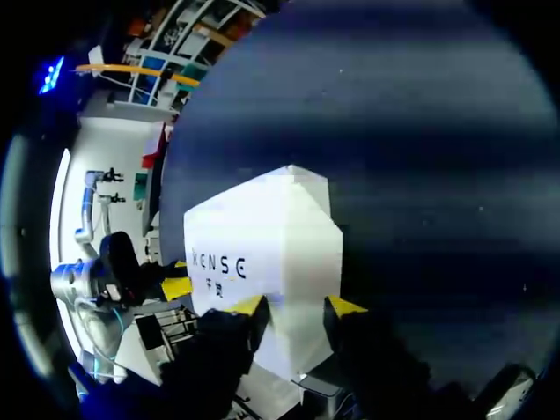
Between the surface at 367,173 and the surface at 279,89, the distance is 15.2 centimeters.
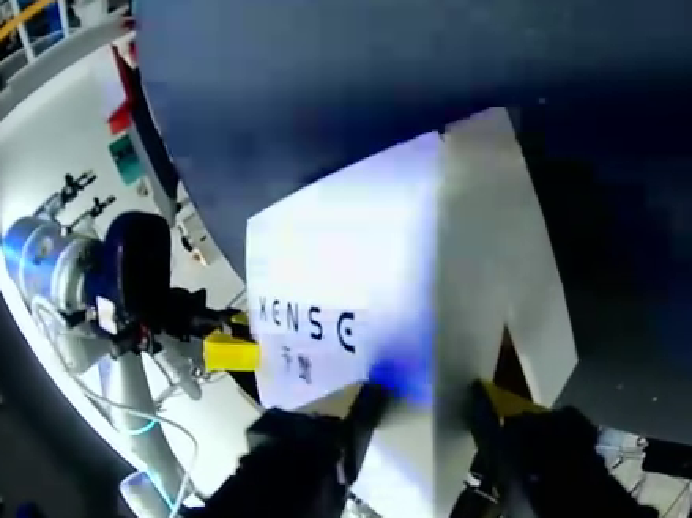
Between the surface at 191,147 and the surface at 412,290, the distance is 49.8 centimeters.
